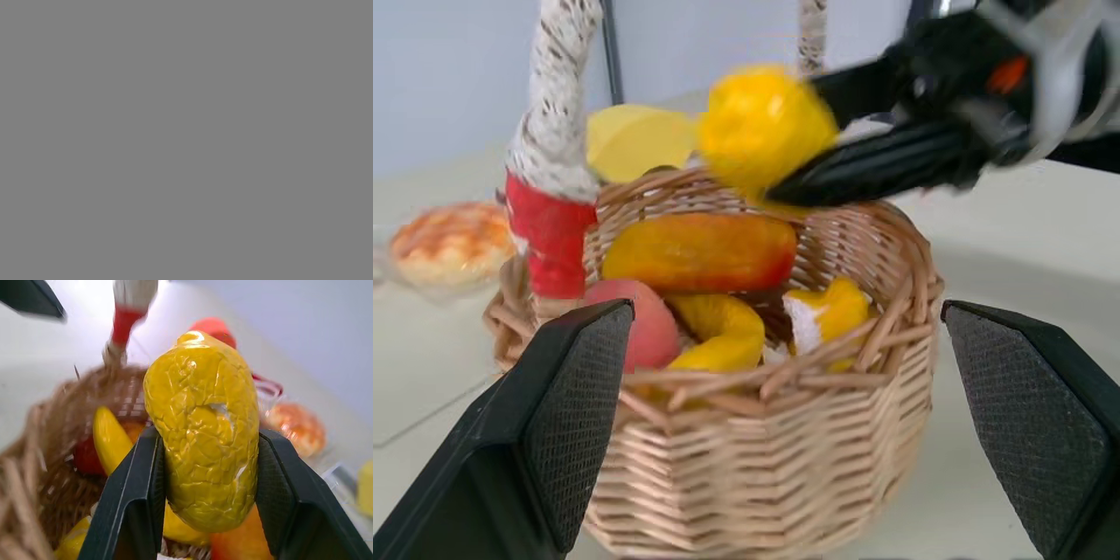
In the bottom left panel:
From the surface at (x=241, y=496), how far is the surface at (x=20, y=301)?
Around 14.8 centimeters
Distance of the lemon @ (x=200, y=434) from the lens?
Around 7.1 centimeters
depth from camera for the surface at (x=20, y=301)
Around 12.4 centimeters
